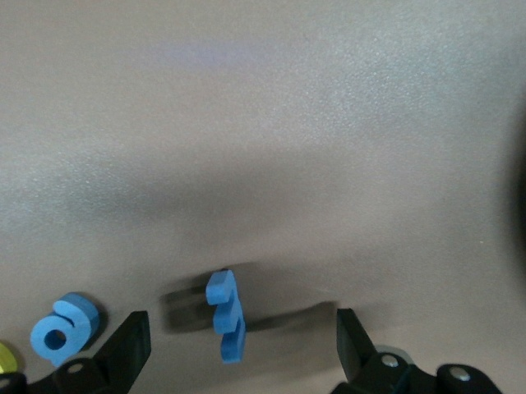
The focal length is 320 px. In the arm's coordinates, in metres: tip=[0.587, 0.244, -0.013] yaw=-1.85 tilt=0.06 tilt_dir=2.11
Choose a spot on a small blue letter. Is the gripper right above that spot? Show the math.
Small blue letter: pixel (226, 315)
Going straight down, the gripper lands at: (243, 313)
Offset right in the picture ≈ -0.004 m
Offset up in the picture ≈ 0.015 m
Picture right, in the arm's axes = (cos(yaw), sin(yaw)) = (cos(-1.85), sin(-1.85)) = (-0.276, -0.961)
Picture up, in the arm's axes = (-sin(yaw), cos(yaw)) = (0.961, -0.276)
Move = offset right · picture right + offset up · picture up = -0.004 · (-0.276, -0.961) + 0.015 · (0.961, -0.276) = (0.016, 0.000) m
Goal = tip + move = (0.587, 0.244) + (0.016, 0.000) = (0.603, 0.244) m
Distance to move = √(0.016² + 0.000²) = 0.016 m
Lined up (within 0.02 m)? 0.016 < 0.02, so yes
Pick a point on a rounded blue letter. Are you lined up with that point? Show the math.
Rounded blue letter: pixel (65, 327)
Going straight down, the gripper lands at: (243, 313)
Offset right in the picture ≈ -0.084 m
Offset up in the picture ≈ 0.002 m
Picture right, in the arm's axes = (cos(yaw), sin(yaw)) = (cos(-1.85), sin(-1.85)) = (-0.276, -0.961)
Picture up, in the arm's axes = (-sin(yaw), cos(yaw)) = (0.961, -0.276)
Move = offset right · picture right + offset up · picture up = -0.084 · (-0.276, -0.961) + 0.002 · (0.961, -0.276) = (0.025, 0.080) m
Goal = tip + move = (0.587, 0.244) + (0.025, 0.080) = (0.612, 0.324) m
Distance to move = √(0.025² + 0.080²) = 0.084 m
Lined up (within 0.02 m)? 0.084 ≥ 0.02, so no
